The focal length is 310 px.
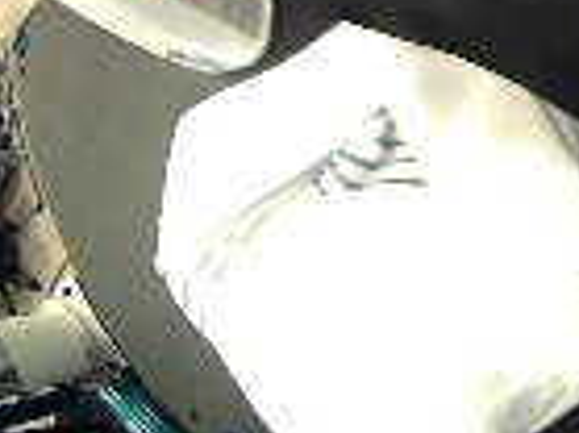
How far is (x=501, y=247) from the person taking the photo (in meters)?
0.129

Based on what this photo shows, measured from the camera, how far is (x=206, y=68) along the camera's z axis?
0.174 m

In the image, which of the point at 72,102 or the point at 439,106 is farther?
the point at 72,102

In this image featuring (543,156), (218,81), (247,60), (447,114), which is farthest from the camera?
(218,81)

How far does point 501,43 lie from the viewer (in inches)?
5.36

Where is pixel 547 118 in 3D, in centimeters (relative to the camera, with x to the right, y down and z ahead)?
(9.8, -2.4, 9.6)

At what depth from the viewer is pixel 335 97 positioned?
0.157 metres

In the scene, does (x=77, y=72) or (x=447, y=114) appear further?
(x=77, y=72)

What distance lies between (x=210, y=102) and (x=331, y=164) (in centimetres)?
9.0

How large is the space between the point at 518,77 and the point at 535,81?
0.41 inches

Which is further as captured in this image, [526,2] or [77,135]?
[77,135]

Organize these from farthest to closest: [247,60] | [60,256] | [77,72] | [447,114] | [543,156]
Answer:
[60,256] → [77,72] → [247,60] → [447,114] → [543,156]

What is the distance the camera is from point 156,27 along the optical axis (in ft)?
0.367

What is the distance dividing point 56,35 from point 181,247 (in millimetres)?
294

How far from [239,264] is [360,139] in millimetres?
98

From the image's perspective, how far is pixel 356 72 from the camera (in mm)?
147

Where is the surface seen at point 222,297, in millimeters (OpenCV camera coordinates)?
(-39, 51, 205)

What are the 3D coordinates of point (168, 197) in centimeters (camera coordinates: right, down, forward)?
(-7.7, -0.7, 20.9)

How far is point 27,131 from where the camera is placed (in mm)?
307

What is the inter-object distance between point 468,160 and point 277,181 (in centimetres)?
9.2

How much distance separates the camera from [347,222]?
165mm

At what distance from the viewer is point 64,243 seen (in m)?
0.293

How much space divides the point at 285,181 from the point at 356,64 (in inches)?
2.78
